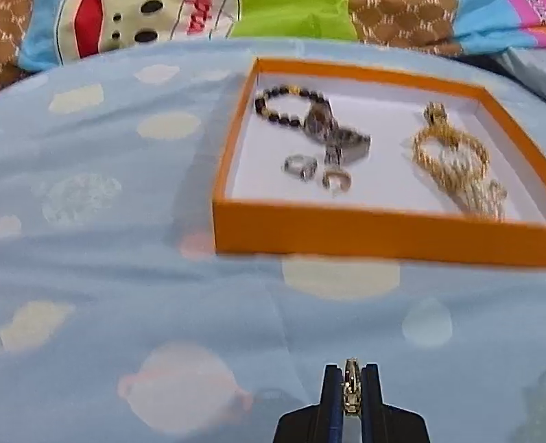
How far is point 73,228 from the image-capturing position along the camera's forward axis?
0.22 metres

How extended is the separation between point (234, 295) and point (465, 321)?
0.11 meters

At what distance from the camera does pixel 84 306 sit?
17.9 cm

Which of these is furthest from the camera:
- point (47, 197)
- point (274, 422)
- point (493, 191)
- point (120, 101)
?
point (120, 101)

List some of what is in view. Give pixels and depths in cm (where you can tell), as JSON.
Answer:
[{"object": "gold earring", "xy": [351, 386]}, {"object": "dark bead bracelet", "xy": [284, 101]}, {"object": "orange tray", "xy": [397, 235], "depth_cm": 19.1}, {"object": "watch", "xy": [341, 133], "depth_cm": 28.7}]

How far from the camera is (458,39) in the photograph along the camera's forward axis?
48.4 cm

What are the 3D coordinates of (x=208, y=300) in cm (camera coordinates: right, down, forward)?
(-2.9, 3.4, 18.4)

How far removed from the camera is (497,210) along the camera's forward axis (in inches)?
8.59

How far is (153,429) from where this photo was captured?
137mm

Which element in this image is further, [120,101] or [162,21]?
[162,21]

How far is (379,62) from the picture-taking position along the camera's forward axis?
1.435 ft

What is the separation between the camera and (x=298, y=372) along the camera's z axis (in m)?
0.16

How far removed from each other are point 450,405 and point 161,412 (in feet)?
0.37

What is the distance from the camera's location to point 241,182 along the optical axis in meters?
0.25

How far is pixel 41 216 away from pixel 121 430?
143 millimetres

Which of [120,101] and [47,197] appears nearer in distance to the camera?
[47,197]

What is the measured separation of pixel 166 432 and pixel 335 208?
116mm

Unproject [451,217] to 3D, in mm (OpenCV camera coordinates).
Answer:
(82, -3, 183)
